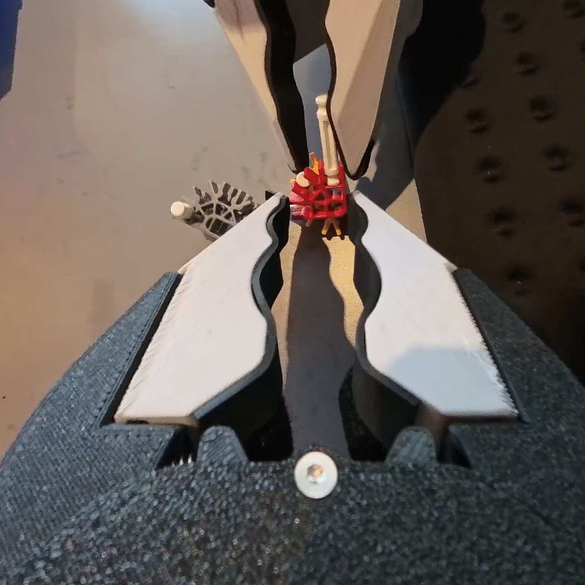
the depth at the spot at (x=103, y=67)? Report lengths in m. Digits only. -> 0.219
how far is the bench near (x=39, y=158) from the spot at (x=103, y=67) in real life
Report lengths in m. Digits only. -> 0.066
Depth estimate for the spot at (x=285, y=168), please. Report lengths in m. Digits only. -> 0.178
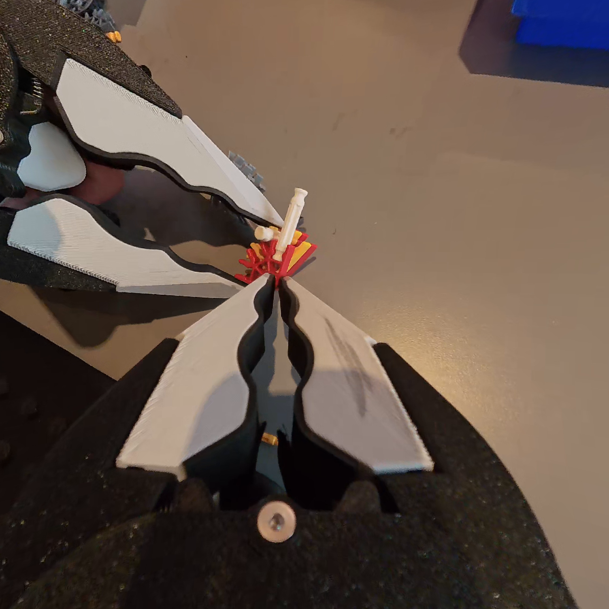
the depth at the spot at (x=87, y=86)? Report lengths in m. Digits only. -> 0.114
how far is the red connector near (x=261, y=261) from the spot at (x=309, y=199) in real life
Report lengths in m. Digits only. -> 0.054
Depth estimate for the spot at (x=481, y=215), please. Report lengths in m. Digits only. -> 0.167
